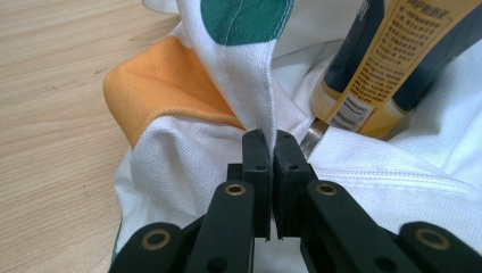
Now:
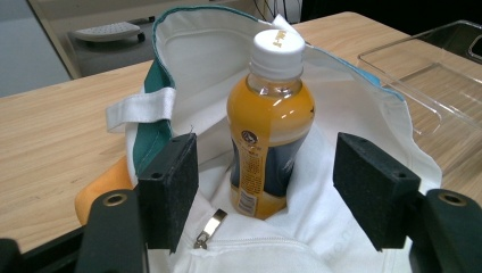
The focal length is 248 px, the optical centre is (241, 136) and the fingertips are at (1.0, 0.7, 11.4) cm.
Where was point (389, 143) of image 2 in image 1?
out of view
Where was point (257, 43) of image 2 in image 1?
out of view
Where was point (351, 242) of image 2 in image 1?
out of view
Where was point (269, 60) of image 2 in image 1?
out of view
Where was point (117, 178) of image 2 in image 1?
[165, 58]
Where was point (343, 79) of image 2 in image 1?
out of view
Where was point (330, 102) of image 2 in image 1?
out of view
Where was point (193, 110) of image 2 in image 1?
out of view
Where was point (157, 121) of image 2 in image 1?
out of view
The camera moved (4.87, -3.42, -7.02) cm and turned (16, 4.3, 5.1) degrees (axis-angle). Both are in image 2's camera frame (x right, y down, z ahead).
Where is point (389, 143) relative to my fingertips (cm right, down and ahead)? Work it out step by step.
In image 1: out of view, so can't triangulate
Estimated depth ≈ 24.0 cm
Right of the camera ≈ 14.5 cm
Down from the camera ≈ 0.7 cm
Offset = (right, down, depth) - fingertips = (14.5, 0.7, 24.0) - (1.0, 0.7, 11.4) = (13.5, 0.0, 12.6) cm
Would the fingertips close on that exact spot? no
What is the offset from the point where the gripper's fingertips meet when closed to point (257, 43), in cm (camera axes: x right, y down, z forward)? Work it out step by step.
In image 1: out of view, so can't triangulate
Estimated depth ≈ 13.1 cm
Right of the camera = (x - centre x) × depth / focal length = (257 - 241) × 13.1 / 248 = 0.8 cm
Down from the camera = (y - centre y) × depth / focal length = (43 - 136) × 13.1 / 248 = -4.9 cm
Offset = (right, down, depth) - fingertips = (0.8, -4.9, 13.1) - (1.0, 0.7, 11.4) = (-0.2, -5.6, 1.7) cm
Would the fingertips close on that exact spot? no
